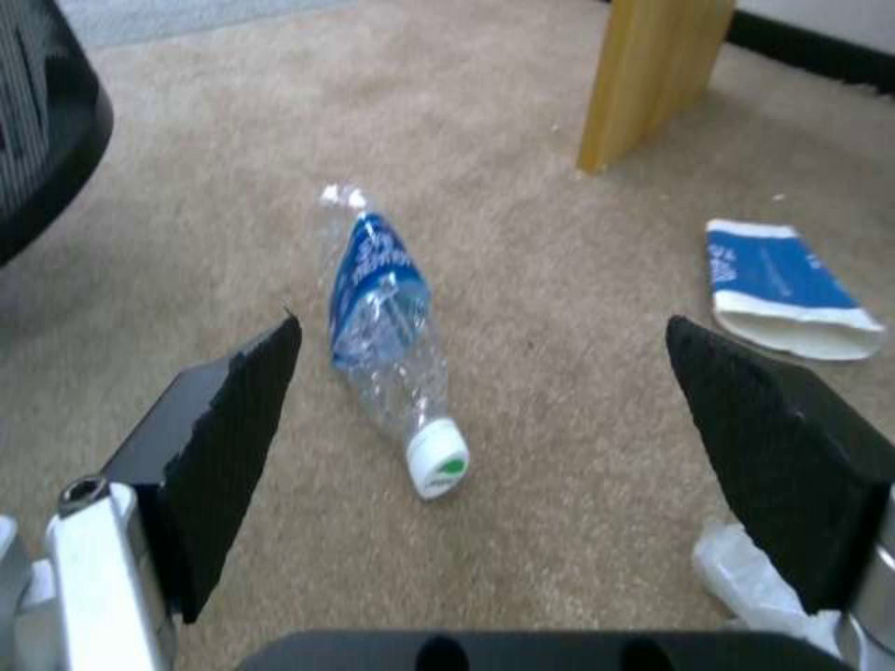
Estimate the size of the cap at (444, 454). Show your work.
True size ≈ 3.2 cm
Edge pixels: (409, 469), (466, 445)
Apparent size = √((466 - 409)² + (469 - 445)²) = 62 px
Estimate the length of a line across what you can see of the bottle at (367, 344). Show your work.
True size ≈ 6.6 cm
Edge pixels: (331, 354), (434, 328)
Apparent size = √((434 - 331)² + (354 - 328)²) = 106 px
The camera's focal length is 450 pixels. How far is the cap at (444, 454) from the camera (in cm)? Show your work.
Depth = focal length · true size / apparent size = 450 · 3.2 / 62 = 23.2 cm
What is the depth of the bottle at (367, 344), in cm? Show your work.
Depth = focal length · true size / apparent size = 450 · 6.6 / 106 = 28.0 cm
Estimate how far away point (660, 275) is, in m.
0.397
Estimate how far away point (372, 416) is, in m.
0.270
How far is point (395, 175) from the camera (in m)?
0.462
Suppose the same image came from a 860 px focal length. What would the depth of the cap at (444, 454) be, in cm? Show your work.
Depth = focal length · true size / apparent size = 860 · 3.2 / 62 = 44.4 cm
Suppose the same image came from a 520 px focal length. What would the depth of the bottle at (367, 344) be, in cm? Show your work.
Depth = focal length · true size / apparent size = 520 · 6.6 / 106 = 32.4 cm
